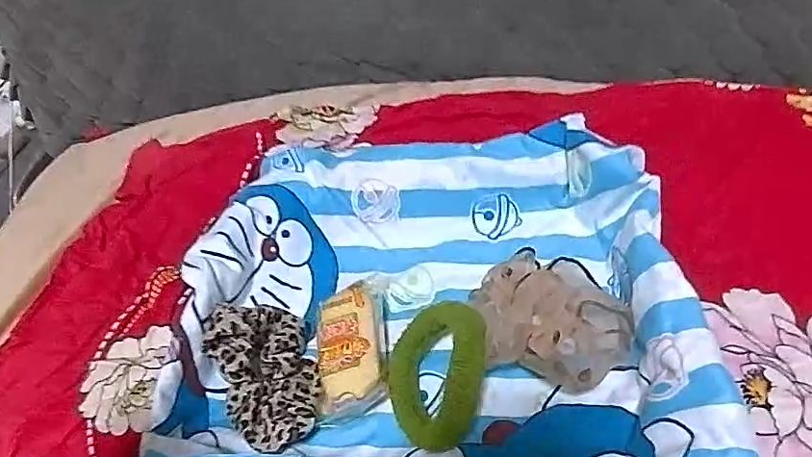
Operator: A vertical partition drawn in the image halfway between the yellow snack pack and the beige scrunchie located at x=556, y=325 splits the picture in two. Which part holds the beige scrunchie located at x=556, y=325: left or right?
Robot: right
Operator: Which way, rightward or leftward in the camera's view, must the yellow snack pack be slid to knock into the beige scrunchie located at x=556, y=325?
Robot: rightward
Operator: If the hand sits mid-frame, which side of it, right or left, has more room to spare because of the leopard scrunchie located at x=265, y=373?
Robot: right
